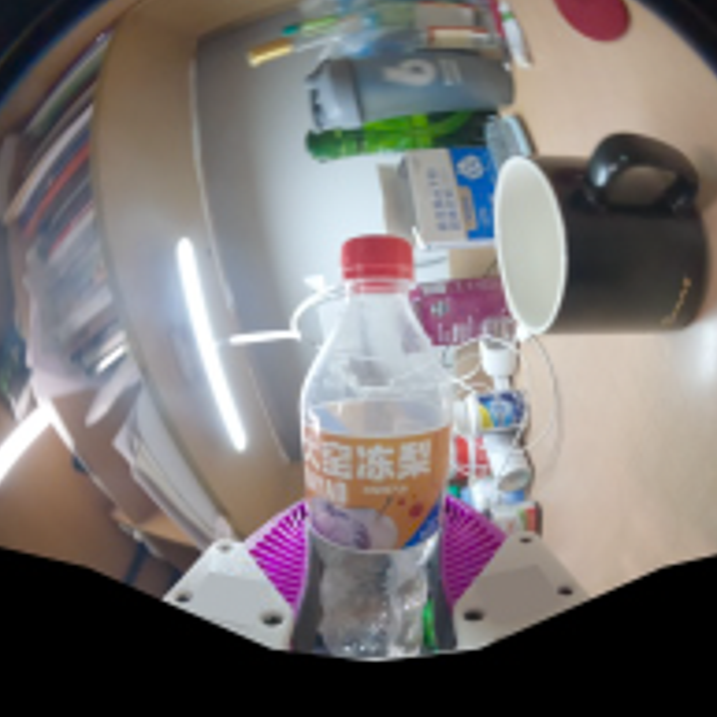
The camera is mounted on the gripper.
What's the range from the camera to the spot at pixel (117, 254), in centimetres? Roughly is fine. approximately 28 centimetres
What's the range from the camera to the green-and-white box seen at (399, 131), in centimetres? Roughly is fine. approximately 34 centimetres
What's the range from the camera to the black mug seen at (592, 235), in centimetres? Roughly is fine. approximately 9 centimetres
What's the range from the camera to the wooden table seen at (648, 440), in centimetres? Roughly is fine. approximately 14 centimetres
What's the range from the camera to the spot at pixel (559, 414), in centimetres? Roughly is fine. approximately 30 centimetres
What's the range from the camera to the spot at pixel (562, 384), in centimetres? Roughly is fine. approximately 29 centimetres
